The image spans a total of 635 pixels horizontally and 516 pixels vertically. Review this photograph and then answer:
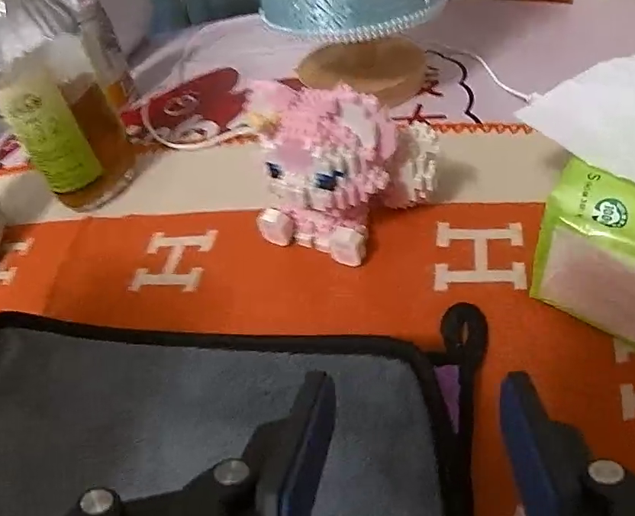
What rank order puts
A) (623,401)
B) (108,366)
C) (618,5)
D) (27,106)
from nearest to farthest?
(623,401) → (108,366) → (27,106) → (618,5)

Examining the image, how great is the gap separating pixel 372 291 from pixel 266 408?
7.8 cm

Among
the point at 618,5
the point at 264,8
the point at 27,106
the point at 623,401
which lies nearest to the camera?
the point at 623,401

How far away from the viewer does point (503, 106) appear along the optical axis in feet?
1.00

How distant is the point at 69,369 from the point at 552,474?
23.5cm

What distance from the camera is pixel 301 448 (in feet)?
0.29

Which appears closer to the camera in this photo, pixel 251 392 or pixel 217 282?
pixel 251 392

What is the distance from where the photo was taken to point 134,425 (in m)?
0.20

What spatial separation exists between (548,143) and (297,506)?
273mm

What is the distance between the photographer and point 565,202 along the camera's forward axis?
6.53 inches

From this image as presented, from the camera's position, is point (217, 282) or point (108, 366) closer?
point (108, 366)

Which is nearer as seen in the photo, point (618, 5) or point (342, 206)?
point (342, 206)

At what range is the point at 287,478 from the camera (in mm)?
78

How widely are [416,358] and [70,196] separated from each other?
0.27m

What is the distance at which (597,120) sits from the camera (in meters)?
0.18

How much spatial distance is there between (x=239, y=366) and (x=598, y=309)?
0.16 metres

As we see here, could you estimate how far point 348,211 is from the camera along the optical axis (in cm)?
23.5

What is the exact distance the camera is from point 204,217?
0.944 feet

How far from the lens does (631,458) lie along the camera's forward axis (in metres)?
0.15

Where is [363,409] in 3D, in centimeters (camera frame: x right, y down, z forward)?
(1.7, 6.0, 17.9)

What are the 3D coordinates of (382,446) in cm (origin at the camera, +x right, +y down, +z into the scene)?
(2.3, 7.2, 16.8)

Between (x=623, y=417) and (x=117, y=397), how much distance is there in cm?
23.4

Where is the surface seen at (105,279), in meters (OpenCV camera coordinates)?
(-0.135, 0.013, 0.274)
